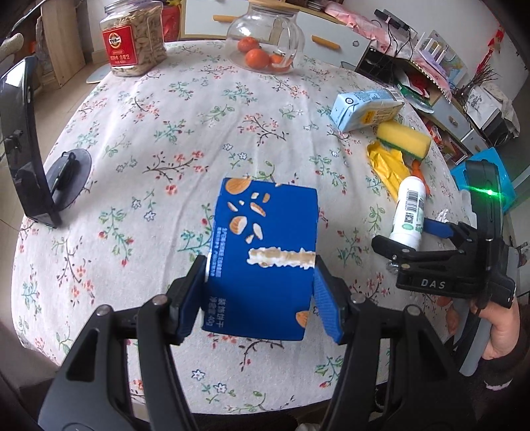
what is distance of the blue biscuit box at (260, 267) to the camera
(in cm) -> Approximately 10.2 cm.
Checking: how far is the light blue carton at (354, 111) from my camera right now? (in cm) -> Its depth is about 21.2 cm.
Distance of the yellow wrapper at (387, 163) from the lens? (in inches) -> Somewhere near 9.0 in.
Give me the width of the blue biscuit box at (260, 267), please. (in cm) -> Around 5.6 cm across.
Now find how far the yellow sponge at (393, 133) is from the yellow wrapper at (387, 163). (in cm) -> It comes to 5.9 cm.
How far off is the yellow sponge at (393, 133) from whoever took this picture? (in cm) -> Maybe 24.0 cm.
